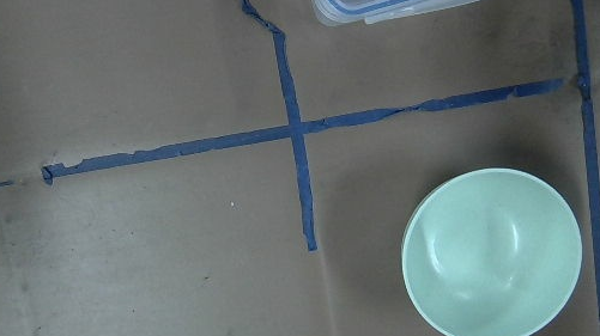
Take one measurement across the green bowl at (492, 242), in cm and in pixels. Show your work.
True size: about 13.1 cm
Edges: (402, 257), (581, 257)
Apparent size = 581 - 402 = 179 px
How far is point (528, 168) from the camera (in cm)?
45.8
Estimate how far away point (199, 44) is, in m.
0.438
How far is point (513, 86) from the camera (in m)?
0.449
